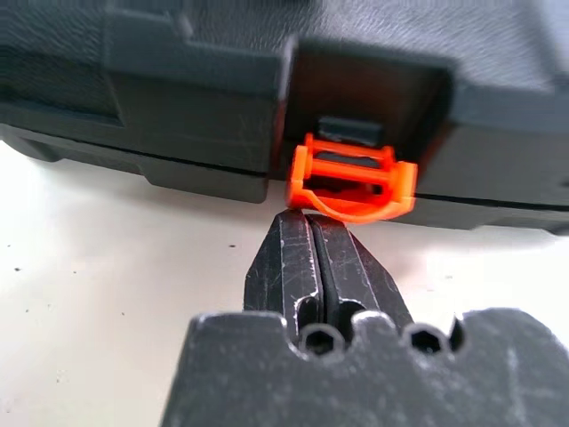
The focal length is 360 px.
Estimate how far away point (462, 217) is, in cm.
11.6
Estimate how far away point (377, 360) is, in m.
0.045
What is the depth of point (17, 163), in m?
0.126
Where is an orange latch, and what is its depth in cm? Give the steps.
Position in the image: (354, 175)
Endpoints: (290, 172), (414, 192)
Apparent span = sqrt((414 - 290)**2 + (192 - 172)**2) = 126 px
Physical span ~ 2.9 cm
Distance from the camera = focal length * physical span / apparent span = 360 * 2.9 / 126 = 8.3 cm
